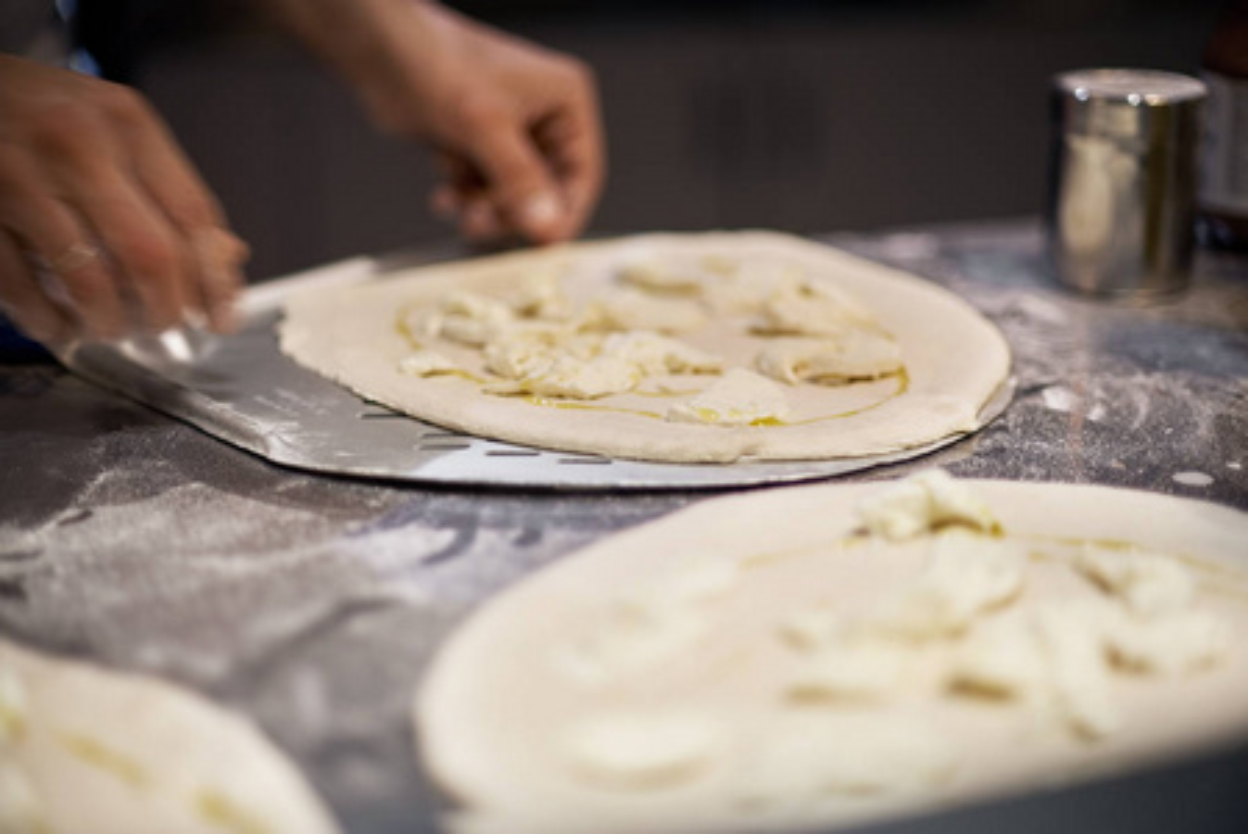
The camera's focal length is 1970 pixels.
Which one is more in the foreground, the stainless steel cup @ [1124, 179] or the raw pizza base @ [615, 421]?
The raw pizza base

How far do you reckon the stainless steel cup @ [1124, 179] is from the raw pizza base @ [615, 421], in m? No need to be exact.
0.27m

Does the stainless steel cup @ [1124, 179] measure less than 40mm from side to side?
No

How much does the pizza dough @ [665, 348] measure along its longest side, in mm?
298mm

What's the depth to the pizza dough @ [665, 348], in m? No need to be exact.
0.80m

